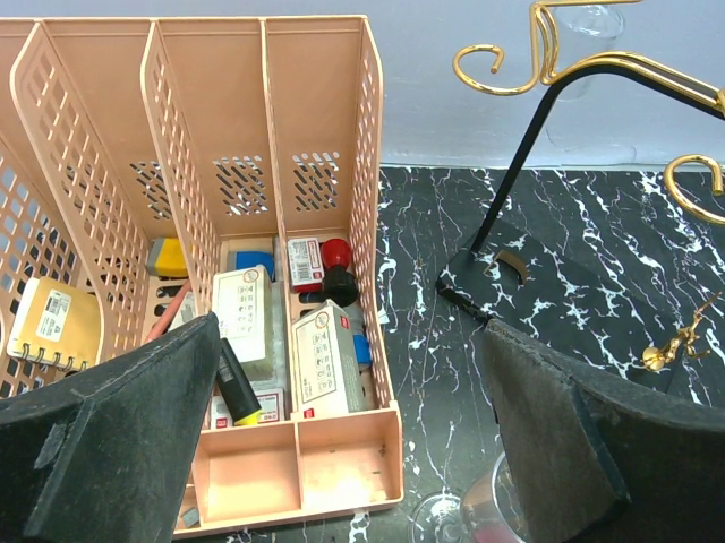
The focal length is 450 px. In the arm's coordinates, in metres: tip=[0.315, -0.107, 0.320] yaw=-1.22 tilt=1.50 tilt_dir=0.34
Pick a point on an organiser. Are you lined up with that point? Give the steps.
Organiser: pixel (220, 135)
Spot straight below the gripper: (326, 496)
Offset right in the picture ≈ -0.117 m
Offset up in the picture ≈ 0.279 m
Picture right, in the arm's axes = (cos(yaw), sin(yaw)) = (cos(-1.22), sin(-1.22)) = (0.344, -0.939)
Picture up, in the arm's axes = (-sin(yaw), cos(yaw)) = (0.939, 0.344)
Move = offset right × picture right + offset up × picture up = -0.117 × (0.344, -0.939) + 0.279 × (0.939, 0.344) = (0.222, 0.206) m
New position = tip + move = (0.315, -0.107) + (0.222, 0.206) = (0.537, 0.099) m
Length of the move = √(0.222² + 0.206²) = 0.303 m
Lined up (within 0.02 m)? 0.303 ≥ 0.02, so no
